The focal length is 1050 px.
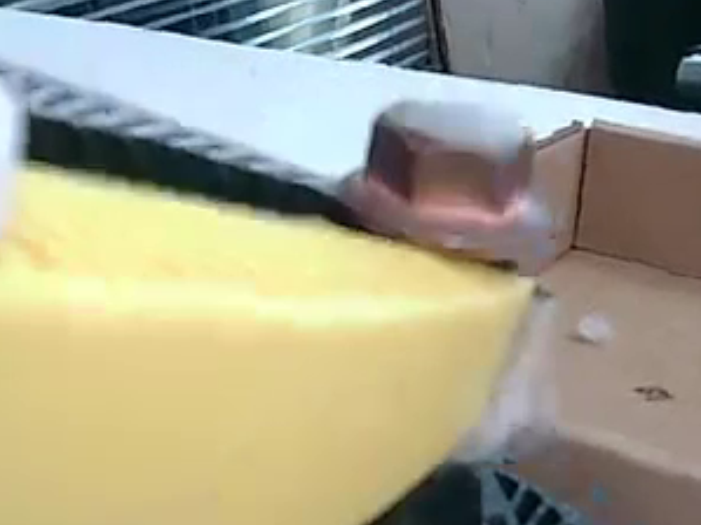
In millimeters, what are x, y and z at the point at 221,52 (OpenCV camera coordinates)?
(-66, -109, 562)

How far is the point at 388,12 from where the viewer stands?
1135mm

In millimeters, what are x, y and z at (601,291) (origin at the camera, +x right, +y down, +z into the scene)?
(72, 8, 300)

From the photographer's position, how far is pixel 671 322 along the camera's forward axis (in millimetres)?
284

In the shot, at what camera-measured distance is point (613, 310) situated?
290mm

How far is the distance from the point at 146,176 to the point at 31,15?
600 millimetres

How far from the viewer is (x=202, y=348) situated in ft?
0.22

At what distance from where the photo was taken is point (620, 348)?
273mm

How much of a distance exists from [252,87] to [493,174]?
423 mm

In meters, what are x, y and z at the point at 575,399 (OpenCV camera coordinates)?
(0.055, 0.034, 0.255)

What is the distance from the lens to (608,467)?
0.17m

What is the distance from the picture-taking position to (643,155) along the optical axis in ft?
0.97

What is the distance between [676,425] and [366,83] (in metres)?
0.30

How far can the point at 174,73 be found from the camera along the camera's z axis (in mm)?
535

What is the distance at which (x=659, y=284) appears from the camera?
0.30m
